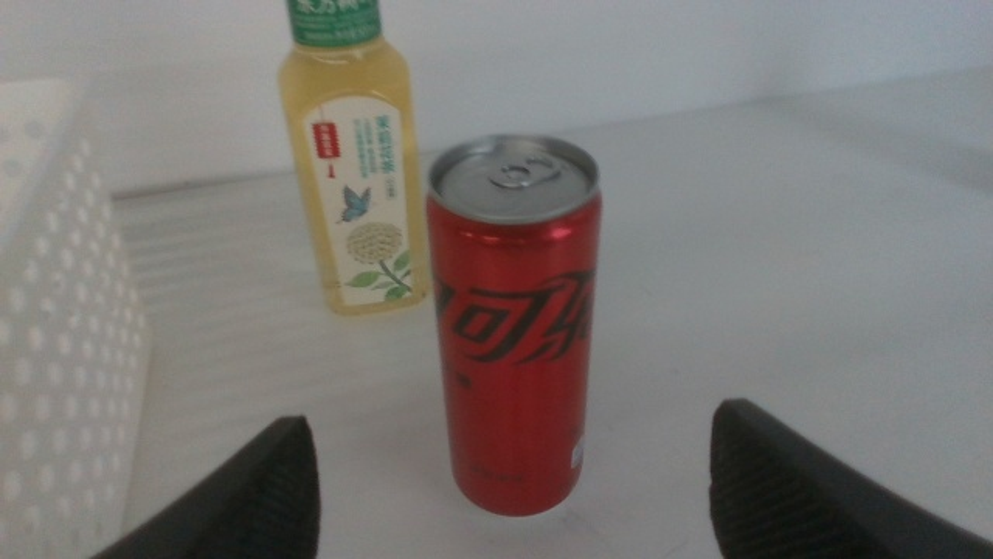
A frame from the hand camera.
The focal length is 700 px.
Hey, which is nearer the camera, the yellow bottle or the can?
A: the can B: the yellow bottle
A
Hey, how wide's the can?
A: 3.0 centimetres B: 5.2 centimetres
B
